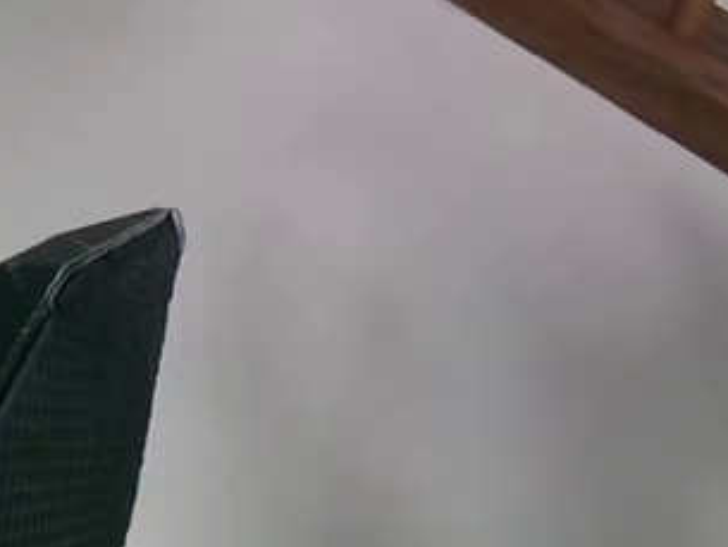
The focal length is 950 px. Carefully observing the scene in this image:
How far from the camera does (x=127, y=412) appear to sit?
8.8 cm

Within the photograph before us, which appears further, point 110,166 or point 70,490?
point 110,166

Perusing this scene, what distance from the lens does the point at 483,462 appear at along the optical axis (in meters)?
0.164

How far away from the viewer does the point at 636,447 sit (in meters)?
0.165

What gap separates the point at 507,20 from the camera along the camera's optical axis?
20.5cm

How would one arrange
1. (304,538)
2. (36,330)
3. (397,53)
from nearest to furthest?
(36,330) < (304,538) < (397,53)

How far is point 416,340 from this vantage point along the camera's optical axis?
0.571ft

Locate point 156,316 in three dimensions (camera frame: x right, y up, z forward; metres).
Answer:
(-0.021, -0.004, 0.099)

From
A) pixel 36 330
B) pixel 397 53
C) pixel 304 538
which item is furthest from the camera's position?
pixel 397 53

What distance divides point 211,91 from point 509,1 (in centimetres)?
6.8

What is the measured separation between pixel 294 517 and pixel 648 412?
0.064m

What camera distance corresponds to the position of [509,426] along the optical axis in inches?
6.57

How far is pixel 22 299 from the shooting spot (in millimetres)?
75

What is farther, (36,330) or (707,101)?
(707,101)

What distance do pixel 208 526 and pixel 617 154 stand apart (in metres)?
0.110

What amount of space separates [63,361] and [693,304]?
0.136 meters

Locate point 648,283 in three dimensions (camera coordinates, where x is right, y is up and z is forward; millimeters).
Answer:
(55, -2, 182)

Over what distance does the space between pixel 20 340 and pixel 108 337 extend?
14mm

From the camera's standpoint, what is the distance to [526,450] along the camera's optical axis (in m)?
0.165

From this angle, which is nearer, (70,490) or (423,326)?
(70,490)

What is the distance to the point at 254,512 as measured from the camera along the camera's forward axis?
159 mm

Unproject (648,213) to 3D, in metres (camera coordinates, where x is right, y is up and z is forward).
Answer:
(0.058, 0.012, 0.191)
